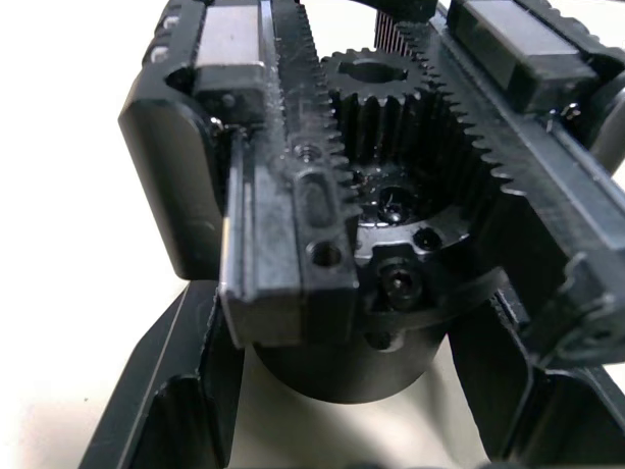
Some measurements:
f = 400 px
1. Depth of pixel [71, 289] from the viewer?
Depth: 104 mm.
2. Depth of pixel [467, 378] from the viewer?
Depth: 75 mm.
3. Depth of pixel [434, 223] from the viewer?
Depth: 55 mm.
4. Depth of pixel [22, 348] from the viewer?
Depth: 93 mm.
5. Depth of pixel [431, 185] from the viewer?
Depth: 61 mm.
6. Depth of pixel [424, 428] from the viewer?
Depth: 83 mm.
7. Could you tell me how far apart pixel [20, 278] and pixel [71, 289] really are?
I get 15 mm.
